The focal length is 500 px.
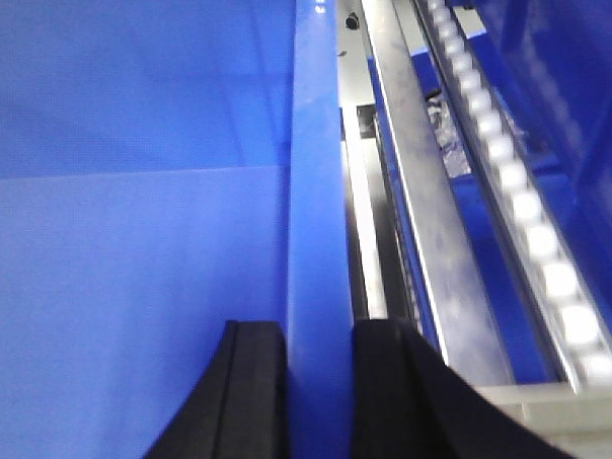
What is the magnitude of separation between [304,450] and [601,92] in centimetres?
33.5

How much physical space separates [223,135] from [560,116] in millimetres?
281

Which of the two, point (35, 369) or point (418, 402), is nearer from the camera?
point (418, 402)

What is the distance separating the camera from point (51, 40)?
250mm

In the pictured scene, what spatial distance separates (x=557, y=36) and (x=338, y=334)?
397mm

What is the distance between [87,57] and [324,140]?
16.4 cm

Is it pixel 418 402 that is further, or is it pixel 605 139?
pixel 605 139

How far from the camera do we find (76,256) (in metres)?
0.310

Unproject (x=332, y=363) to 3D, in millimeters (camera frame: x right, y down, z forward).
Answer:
(6, 28, 106)

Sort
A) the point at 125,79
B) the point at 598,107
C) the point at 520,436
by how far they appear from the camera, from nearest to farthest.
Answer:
the point at 520,436 < the point at 125,79 < the point at 598,107

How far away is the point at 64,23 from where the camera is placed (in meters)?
0.244

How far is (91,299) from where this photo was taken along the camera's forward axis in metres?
0.295

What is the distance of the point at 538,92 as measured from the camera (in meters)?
0.452

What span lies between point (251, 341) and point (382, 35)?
51.9 centimetres

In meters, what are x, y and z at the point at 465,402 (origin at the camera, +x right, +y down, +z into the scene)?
(0.025, 0.027, 0.080)

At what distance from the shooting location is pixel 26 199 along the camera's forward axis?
33.7 cm

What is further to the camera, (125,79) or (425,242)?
(425,242)

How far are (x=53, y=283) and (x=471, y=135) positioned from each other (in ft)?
1.197

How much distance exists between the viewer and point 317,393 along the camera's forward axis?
0.102 m

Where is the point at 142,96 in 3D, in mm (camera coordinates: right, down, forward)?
(-95, -77, 290)

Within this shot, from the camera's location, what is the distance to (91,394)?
10.89 inches

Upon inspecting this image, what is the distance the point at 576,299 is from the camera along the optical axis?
33.2 centimetres

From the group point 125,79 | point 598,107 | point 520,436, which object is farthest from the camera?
point 598,107
